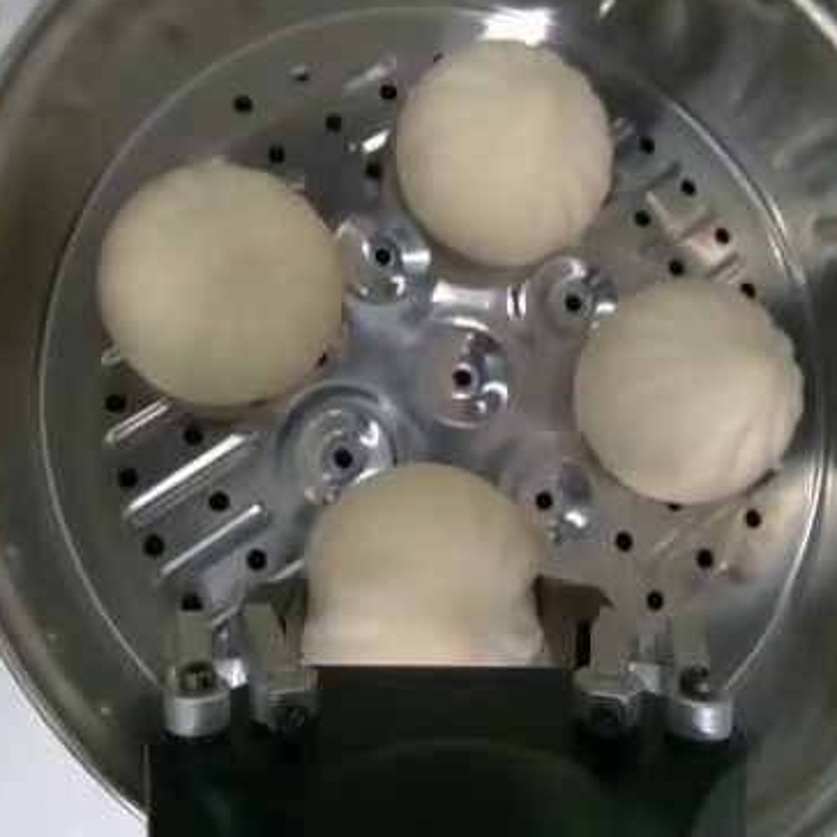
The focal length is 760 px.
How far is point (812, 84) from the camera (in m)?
0.237
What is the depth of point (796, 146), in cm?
25.2
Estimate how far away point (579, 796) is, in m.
0.124
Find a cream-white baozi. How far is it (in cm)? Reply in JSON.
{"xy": [503, 151], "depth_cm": 23.1}
